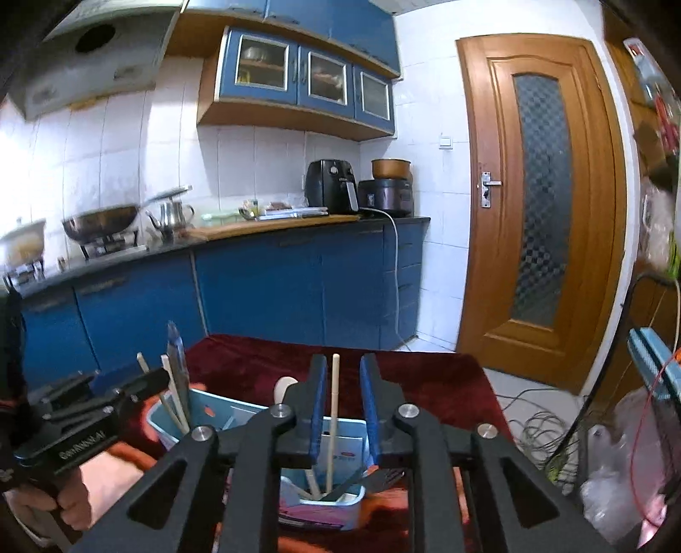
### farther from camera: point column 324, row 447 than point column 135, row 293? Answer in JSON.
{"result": false}

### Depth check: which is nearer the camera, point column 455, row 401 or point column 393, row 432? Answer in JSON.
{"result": "point column 393, row 432"}

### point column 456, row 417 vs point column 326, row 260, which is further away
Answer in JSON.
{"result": "point column 326, row 260"}

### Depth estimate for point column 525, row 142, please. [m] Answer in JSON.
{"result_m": 0.841}

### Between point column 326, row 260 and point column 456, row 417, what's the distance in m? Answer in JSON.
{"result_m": 0.790}

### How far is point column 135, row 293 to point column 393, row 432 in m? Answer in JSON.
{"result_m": 0.745}

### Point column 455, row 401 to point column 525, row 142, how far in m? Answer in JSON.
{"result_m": 1.232}

